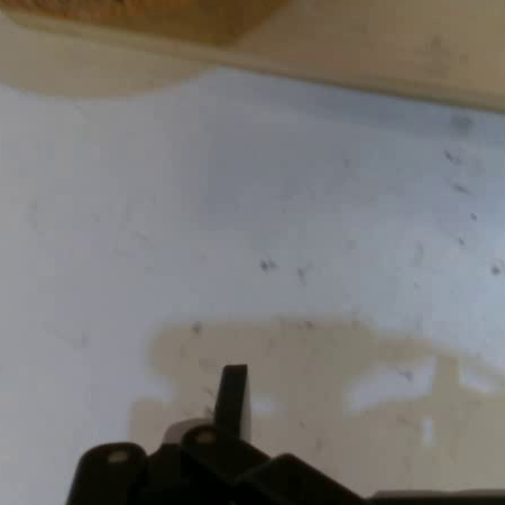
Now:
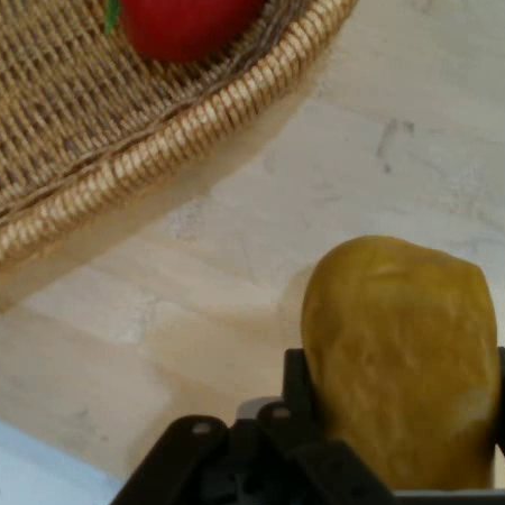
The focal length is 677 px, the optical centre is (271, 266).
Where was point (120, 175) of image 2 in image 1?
out of view
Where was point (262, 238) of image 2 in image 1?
out of view
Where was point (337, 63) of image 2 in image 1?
out of view
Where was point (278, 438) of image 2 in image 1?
on the gripper
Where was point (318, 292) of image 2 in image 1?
out of view
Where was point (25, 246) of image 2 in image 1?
out of view
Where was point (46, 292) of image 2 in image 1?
out of view
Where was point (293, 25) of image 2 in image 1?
out of view
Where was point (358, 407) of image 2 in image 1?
out of view
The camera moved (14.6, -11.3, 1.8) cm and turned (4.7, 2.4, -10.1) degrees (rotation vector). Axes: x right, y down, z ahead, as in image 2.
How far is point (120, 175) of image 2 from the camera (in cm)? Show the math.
Match in image 1: out of view, so can't triangulate
Depth ≈ 25.5 cm
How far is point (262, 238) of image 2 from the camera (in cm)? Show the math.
Match in image 1: out of view, so can't triangulate
Depth ≈ 28.7 cm
